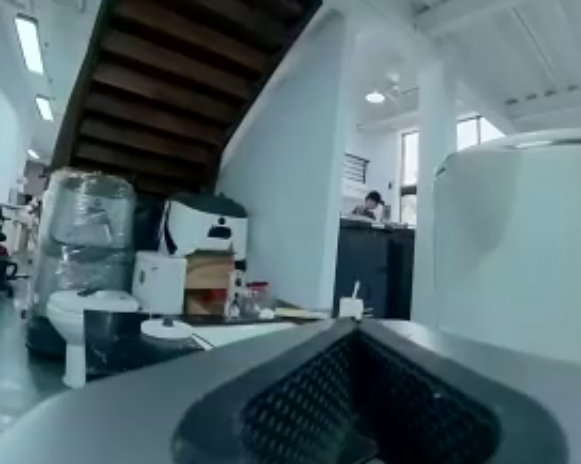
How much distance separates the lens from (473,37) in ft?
6.698

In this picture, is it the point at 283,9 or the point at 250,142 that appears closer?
the point at 283,9

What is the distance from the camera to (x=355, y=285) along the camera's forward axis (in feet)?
6.703

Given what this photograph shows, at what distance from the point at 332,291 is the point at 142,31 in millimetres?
2154

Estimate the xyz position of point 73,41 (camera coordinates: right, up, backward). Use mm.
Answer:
(-2233, 1719, -2631)

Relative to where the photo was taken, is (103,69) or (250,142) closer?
(103,69)

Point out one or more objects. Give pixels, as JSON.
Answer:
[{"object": "kettle", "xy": [539, 251]}]

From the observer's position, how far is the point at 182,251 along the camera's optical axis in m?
1.880

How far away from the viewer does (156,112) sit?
2552 millimetres

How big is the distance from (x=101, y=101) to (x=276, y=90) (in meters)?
1.415

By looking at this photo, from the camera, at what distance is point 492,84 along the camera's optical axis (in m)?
2.689

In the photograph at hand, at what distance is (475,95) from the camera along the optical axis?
2496 mm

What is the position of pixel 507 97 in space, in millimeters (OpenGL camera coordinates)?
(2411, 1439, -2870)

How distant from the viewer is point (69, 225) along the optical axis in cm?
180.8

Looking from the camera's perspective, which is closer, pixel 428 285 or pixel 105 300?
pixel 105 300

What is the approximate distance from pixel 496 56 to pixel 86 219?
3407 mm

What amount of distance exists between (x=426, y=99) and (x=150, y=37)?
214.7 cm

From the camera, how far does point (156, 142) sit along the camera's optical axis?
9.134 ft
